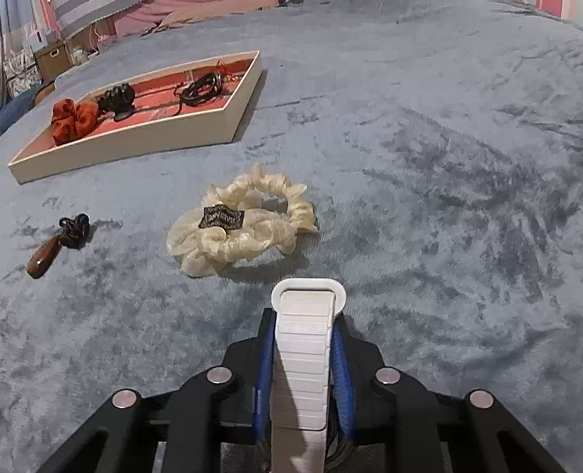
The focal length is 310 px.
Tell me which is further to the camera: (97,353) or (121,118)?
(121,118)

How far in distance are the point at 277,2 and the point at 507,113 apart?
5.094ft

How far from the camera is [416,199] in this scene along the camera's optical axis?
196 millimetres

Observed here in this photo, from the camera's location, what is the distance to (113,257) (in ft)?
0.60

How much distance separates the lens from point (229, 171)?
239mm

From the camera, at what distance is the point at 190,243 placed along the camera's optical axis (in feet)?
0.55

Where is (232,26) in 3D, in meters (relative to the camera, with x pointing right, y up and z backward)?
(-0.206, 0.724, -0.881)

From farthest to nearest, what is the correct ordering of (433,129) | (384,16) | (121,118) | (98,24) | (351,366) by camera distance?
1. (98,24)
2. (384,16)
3. (121,118)
4. (433,129)
5. (351,366)

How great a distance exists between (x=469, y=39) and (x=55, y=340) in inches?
25.02

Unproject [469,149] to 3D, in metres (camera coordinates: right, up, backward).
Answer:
(0.148, 0.073, -0.224)

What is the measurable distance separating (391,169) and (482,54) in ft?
1.07

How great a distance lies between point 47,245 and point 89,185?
0.09 metres

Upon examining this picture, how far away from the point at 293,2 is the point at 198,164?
5.401ft

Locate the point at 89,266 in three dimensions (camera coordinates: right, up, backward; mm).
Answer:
(-138, -20, -180)

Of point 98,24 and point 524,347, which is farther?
point 98,24

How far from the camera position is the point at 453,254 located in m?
0.17

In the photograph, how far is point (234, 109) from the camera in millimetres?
280

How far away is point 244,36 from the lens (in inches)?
26.82

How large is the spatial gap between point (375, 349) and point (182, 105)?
14.99 inches

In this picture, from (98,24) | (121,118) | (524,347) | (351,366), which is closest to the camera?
(351,366)

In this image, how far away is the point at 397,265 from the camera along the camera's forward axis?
6.55 inches

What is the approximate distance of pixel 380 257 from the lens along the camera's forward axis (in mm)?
171

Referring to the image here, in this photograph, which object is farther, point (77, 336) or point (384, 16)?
point (384, 16)
